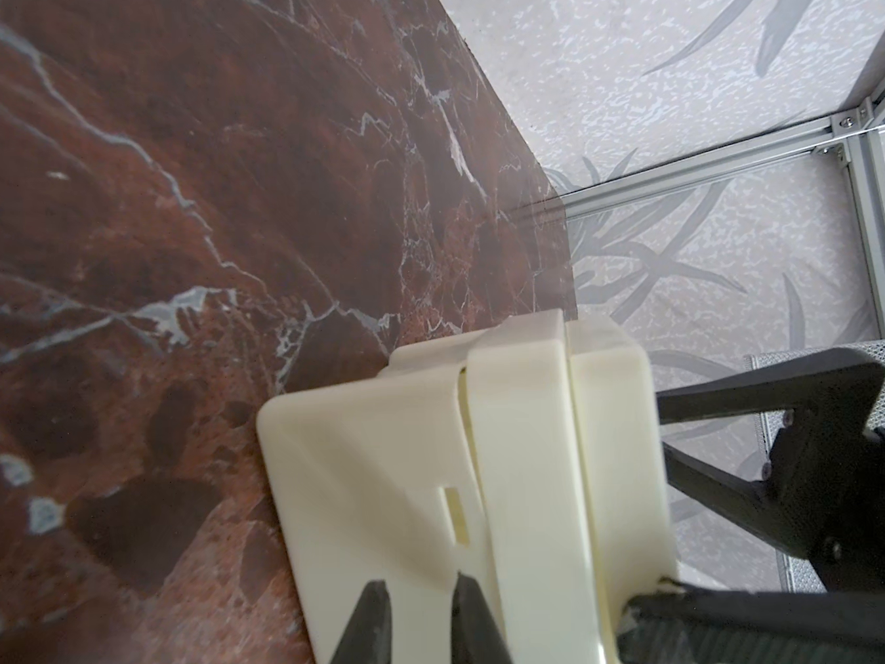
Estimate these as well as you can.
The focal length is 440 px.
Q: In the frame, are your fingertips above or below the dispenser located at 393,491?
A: below
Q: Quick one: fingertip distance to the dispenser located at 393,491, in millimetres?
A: ~23 millimetres
